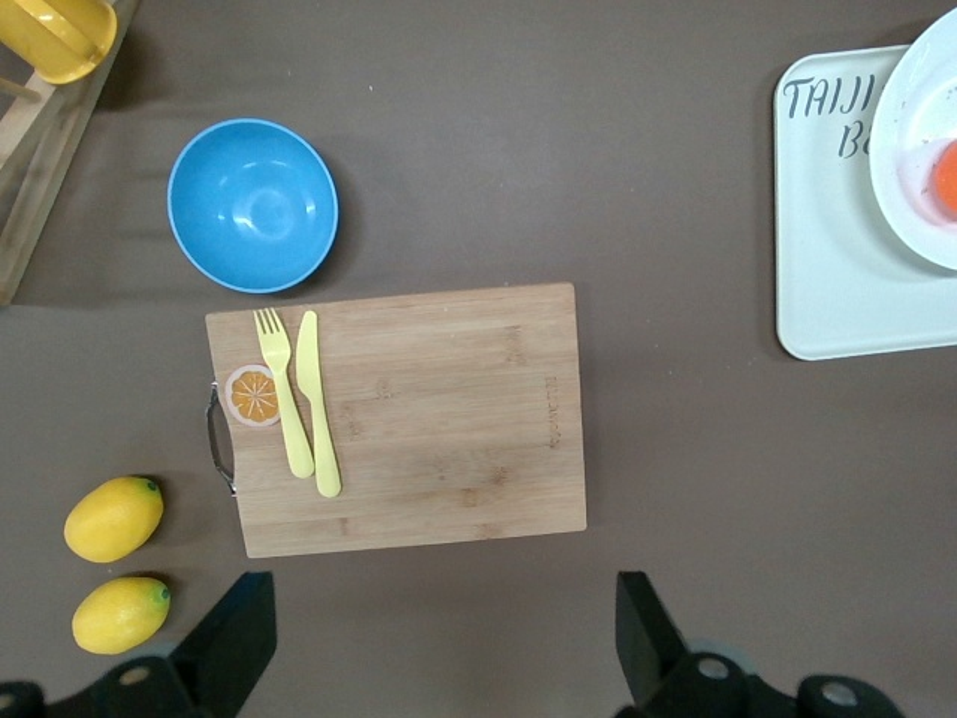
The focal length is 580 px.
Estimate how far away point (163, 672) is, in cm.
10.5
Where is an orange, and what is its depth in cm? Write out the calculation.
Position in the image: (250, 388)
Edge pixels: (248, 365), (253, 425)
Apparent size = √((253 - 248)² + (425 - 365)²) = 60 px
Real size ≈ 5.5 cm
Distance = focal length × real size / apparent size = 580 × 5.5 / 60 = 53.2 cm
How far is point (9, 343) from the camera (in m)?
0.527
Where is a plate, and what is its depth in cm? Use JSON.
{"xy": [915, 115], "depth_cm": 50.8}
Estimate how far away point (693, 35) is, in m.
0.494
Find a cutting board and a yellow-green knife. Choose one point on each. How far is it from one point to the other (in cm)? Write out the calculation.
Cutting board: at (453, 392), depth ≈ 53.2 cm
Yellow-green knife: at (307, 343), depth ≈ 51.8 cm
Offset across the image ≈ 13.8 cm
Depth offset = 53.2 - 51.8 = 1.4 cm
Distance = √(offset across the image² + depth offset²) = √(13.8² + 1.4²) = 13.9 cm
